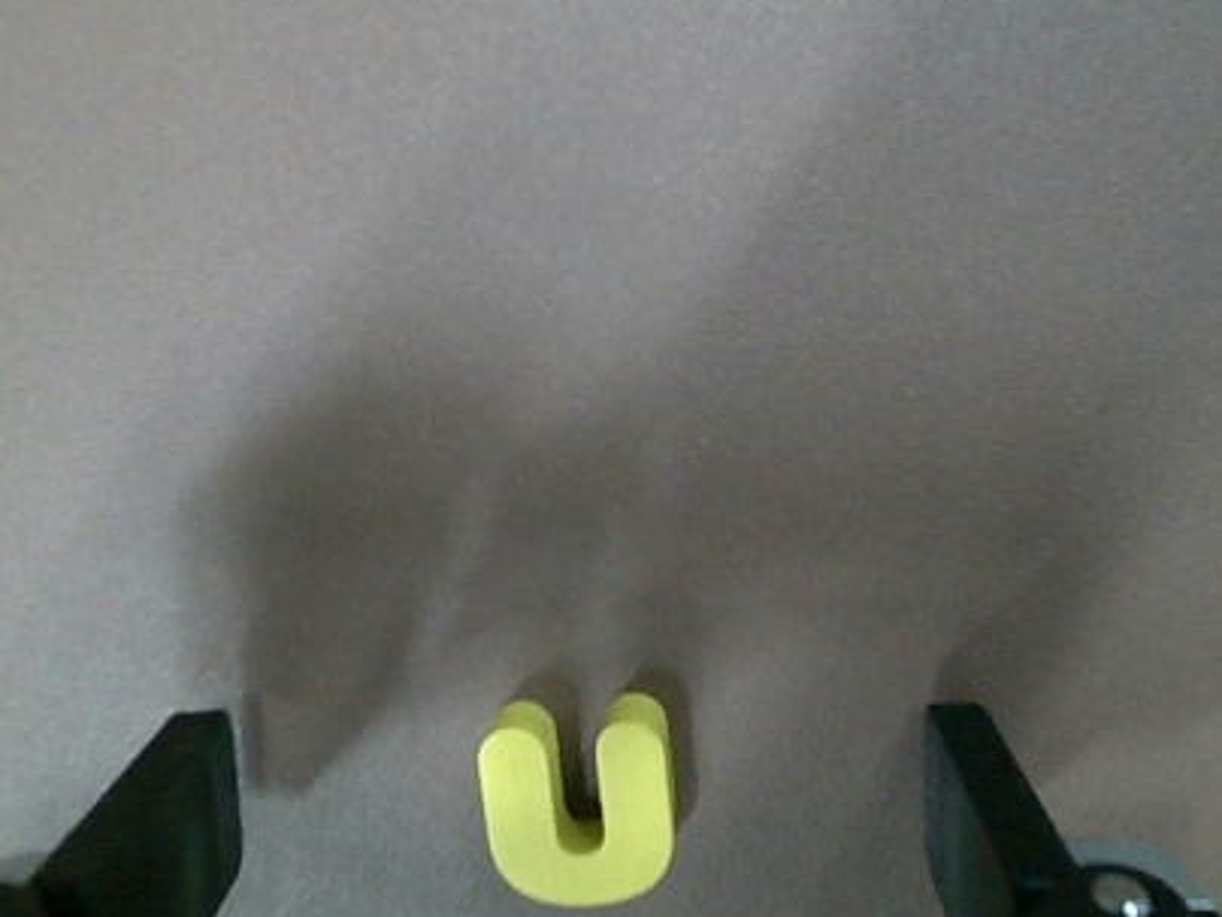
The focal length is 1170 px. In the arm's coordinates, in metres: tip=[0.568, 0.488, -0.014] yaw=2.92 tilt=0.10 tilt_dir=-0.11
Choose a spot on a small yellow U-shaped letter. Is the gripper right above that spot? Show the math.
Small yellow U-shaped letter: pixel (564, 861)
Going straight down, the gripper lands at: (582, 724)
Gap right in the picture ~ 0.000 m
Gap up in the picture ~ -0.008 m
Picture right, in the arm's axes = (cos(yaw), sin(yaw)) = (cos(2.92), sin(2.92)) = (-0.976, 0.220)
Picture up, in the arm's axes = (-sin(yaw), cos(yaw)) = (-0.220, -0.976)
Move = gap right * picture right + gap up * picture up = 0.000 * (-0.976, 0.220) + (-0.008) * (-0.220, -0.976) = (0.002, 0.008) m
New position = tip + move = (0.568, 0.488) + (0.002, 0.008) = (0.570, 0.496) m
Distance to move = sqrt(0.002**2 + 0.008**2) = 0.008 m
Lined up (within 0.02 m)? 0.008 < 0.02, so yes
